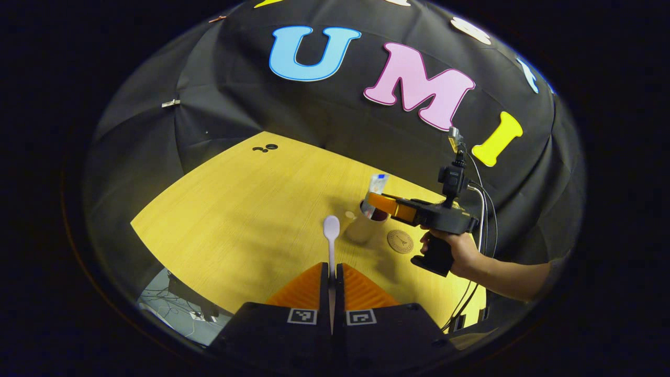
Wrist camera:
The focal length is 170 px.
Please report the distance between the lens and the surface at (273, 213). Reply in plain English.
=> Looking through the camera, the surface at (273, 213) is about 15.7 inches away.
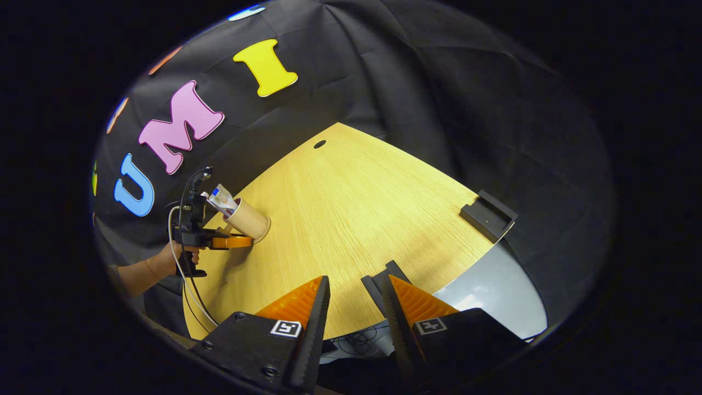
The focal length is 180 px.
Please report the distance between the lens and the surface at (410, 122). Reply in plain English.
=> Looking through the camera, the surface at (410, 122) is about 21.7 inches away.
